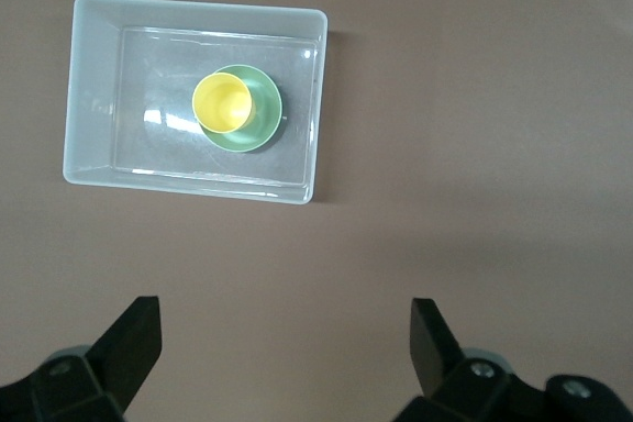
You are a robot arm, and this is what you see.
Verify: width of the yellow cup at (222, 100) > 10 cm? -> no
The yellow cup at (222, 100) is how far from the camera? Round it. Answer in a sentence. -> The yellow cup at (222, 100) sits 57 cm from the camera.
